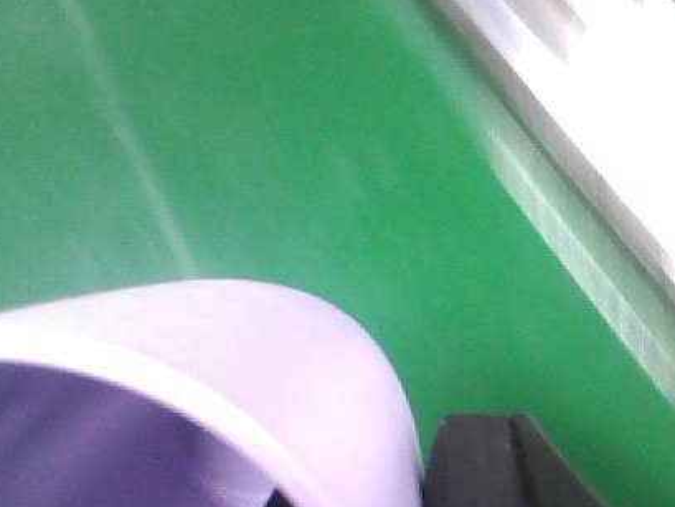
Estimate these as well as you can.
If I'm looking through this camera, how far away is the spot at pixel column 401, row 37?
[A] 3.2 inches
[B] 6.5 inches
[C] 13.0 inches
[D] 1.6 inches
C
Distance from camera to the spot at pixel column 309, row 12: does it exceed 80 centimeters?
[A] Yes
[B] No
B
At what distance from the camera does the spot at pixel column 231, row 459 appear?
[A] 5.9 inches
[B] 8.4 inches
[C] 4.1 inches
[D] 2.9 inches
A
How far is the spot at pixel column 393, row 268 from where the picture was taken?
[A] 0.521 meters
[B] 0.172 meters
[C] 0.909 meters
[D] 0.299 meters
D
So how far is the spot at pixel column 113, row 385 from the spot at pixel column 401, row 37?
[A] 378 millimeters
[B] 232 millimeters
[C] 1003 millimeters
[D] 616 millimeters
B
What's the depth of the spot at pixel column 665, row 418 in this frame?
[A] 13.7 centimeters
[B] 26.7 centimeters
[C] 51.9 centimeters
B
